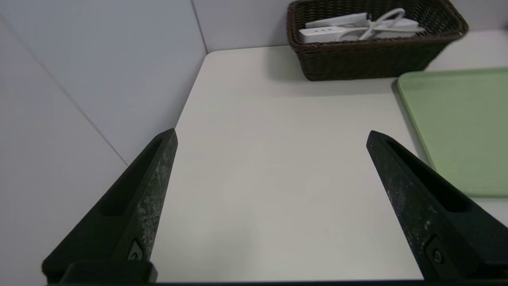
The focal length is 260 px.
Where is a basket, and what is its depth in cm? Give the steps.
Position in the image: (376, 58)
Opposite edges: (288, 40), (454, 40)
Span in pixels = 454 - 288 = 166 px
Physical span ≈ 26.5 cm
Distance = focal length * physical span / span in pixels = 260 * 26.5 / 166 = 41.5 cm
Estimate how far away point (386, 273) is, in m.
0.285
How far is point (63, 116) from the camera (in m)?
0.308
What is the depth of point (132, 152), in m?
0.430
